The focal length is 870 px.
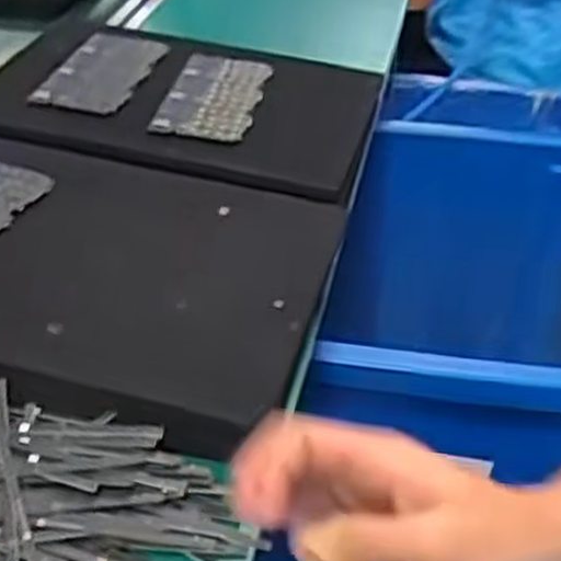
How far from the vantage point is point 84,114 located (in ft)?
2.32

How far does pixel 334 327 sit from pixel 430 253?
0.15m

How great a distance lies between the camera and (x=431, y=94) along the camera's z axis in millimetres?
1303

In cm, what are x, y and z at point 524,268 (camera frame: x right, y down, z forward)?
(28.6, -1.1, 106.0)

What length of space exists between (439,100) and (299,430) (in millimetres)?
1038

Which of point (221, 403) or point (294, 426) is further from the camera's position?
point (221, 403)

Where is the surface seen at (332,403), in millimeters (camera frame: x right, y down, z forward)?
(43, 105, 740)

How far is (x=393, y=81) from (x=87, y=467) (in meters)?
0.95

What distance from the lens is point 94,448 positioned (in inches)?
17.69

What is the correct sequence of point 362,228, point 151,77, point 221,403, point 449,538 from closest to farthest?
1. point 449,538
2. point 221,403
3. point 151,77
4. point 362,228

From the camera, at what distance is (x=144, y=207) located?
64.2 centimetres

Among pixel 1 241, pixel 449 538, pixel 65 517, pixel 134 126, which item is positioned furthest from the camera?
pixel 134 126

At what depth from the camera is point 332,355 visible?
724 mm

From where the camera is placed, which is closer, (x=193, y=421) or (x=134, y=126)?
(x=193, y=421)

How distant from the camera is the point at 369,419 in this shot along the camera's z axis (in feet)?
2.44

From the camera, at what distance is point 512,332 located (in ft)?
3.55

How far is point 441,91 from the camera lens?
129.7 cm

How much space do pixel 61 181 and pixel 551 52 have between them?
972mm

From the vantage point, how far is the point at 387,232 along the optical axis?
3.519 feet

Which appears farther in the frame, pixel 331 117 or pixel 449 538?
pixel 331 117

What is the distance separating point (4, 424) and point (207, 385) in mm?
115

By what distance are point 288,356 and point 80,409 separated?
0.13 metres

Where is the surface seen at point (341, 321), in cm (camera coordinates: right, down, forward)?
(7.5, 5.3, 110.0)
